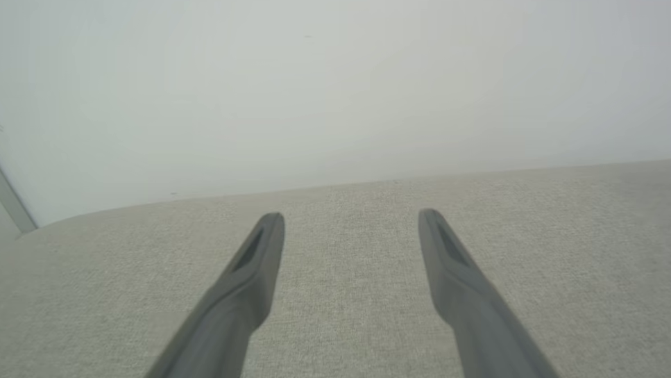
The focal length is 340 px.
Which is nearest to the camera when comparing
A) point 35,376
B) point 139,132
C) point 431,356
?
point 431,356

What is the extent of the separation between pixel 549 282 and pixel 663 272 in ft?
0.28

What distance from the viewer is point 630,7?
446mm

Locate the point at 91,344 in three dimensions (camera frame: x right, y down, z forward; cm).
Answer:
(-16.3, 10.4, 23.4)

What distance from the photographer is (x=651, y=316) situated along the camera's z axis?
185mm

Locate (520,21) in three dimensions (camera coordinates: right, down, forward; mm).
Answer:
(267, -243, 467)

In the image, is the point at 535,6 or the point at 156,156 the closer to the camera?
the point at 535,6

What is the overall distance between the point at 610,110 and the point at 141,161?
79.2 centimetres

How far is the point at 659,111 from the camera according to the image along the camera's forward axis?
51.2 cm

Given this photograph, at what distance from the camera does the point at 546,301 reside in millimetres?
209

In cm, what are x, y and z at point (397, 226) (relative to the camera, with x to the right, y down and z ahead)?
(5.8, 3.4, 30.7)

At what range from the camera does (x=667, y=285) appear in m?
0.20

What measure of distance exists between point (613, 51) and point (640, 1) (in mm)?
74

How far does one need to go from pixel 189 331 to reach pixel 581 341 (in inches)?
8.45

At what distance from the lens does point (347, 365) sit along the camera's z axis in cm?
19.2

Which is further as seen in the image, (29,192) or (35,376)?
(29,192)

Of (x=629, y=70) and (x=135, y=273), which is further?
(x=629, y=70)

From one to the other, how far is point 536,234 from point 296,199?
24.9 centimetres

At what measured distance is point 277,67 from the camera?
0.52 m

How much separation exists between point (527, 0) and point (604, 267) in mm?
403

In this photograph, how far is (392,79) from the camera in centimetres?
51.6

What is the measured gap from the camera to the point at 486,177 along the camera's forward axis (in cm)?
38.8

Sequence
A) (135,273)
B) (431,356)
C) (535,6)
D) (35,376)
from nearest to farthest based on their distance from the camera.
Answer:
(431,356)
(35,376)
(135,273)
(535,6)
